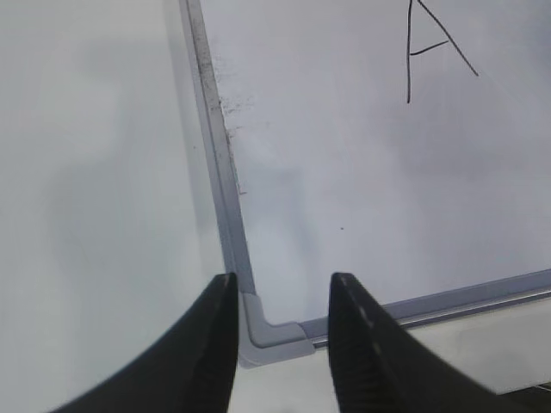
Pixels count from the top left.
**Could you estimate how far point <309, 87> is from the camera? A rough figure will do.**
13 in

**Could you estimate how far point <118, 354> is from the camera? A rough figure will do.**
10 in

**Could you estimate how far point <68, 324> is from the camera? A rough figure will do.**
11 in

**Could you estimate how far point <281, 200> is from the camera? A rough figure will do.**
12 in

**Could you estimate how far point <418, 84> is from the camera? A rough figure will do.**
13 in

